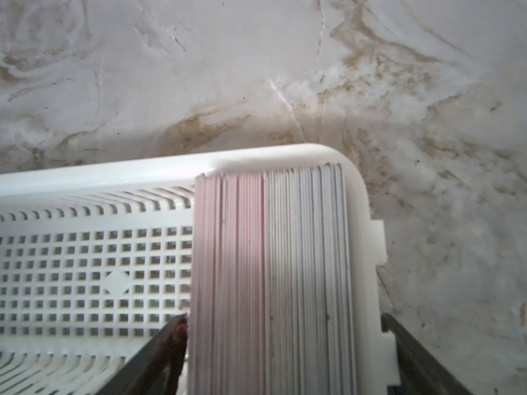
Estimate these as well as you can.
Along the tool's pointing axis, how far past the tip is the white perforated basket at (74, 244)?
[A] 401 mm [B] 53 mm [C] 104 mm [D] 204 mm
B
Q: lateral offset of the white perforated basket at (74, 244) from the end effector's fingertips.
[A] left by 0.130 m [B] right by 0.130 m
A
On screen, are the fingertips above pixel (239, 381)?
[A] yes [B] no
A
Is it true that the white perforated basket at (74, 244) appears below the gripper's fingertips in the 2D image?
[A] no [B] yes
A
